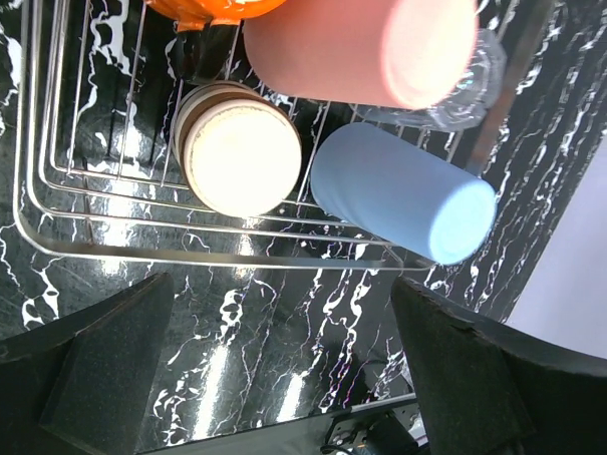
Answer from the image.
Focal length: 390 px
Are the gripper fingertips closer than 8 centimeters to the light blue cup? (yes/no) no
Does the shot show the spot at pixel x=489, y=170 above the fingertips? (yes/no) yes
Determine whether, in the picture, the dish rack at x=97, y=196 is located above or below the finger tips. above
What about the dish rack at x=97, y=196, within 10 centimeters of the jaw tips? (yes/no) no
